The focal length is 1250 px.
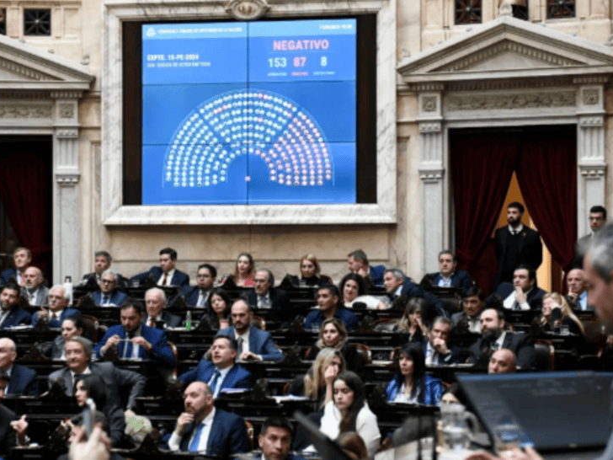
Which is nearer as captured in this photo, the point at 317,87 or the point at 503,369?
the point at 503,369

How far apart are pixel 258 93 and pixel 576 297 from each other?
5.25 m

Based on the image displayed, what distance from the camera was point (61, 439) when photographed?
7267 mm

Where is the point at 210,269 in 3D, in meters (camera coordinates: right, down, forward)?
(-1.03, 0.42, 13.38)

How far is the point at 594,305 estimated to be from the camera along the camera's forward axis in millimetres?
2653

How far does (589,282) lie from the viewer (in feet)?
8.72

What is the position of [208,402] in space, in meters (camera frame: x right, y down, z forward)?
(-0.62, 1.10, 7.94)

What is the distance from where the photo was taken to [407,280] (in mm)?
13438

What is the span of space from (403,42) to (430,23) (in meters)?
0.40

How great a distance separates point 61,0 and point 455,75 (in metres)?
5.09

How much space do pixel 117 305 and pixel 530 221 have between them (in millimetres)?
7531

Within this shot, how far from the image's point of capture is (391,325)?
11.6m

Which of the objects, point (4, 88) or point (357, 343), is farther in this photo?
point (4, 88)

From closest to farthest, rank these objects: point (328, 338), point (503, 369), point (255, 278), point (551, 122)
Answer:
point (503, 369), point (328, 338), point (255, 278), point (551, 122)

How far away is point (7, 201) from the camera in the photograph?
16.3 m

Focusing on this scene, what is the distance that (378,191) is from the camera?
604 inches

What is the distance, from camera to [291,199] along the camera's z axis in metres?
15.5

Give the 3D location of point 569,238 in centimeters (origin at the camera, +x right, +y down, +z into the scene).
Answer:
(316, 10, 1511)

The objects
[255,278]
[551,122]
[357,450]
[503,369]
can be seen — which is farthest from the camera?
[551,122]

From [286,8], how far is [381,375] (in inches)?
278

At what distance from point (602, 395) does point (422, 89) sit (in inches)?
500

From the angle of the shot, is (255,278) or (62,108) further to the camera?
(62,108)

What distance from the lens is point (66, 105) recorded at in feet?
51.9
